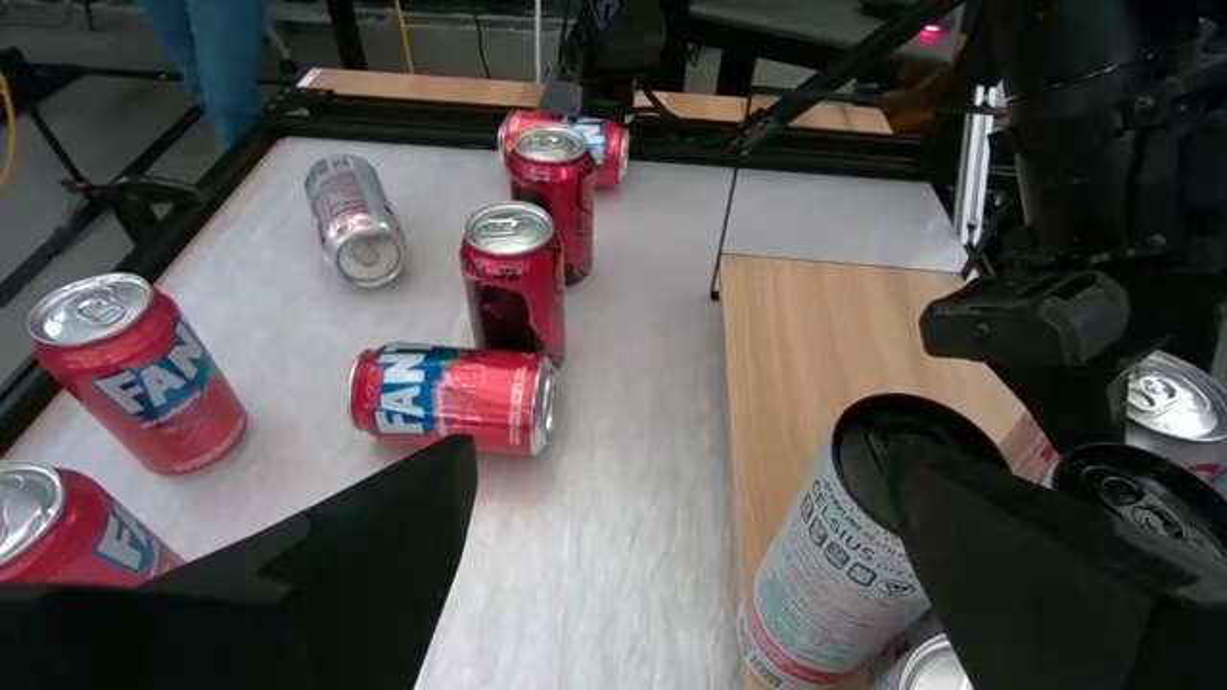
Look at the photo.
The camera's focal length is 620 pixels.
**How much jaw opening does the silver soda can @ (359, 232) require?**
My estimate is 0.056 m.

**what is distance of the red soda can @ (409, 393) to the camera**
I'd say 0.372 m.

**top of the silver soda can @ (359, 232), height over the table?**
It reaches 0.060 m.

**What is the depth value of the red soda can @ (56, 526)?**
Roughly 0.243 m.

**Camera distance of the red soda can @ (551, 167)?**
Its depth is about 0.443 m.

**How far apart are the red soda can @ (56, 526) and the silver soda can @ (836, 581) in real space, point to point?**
roughly 0.297 m

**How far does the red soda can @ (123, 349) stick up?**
I'd say 0.122 m.

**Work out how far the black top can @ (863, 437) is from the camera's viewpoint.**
Close to 0.195 m.

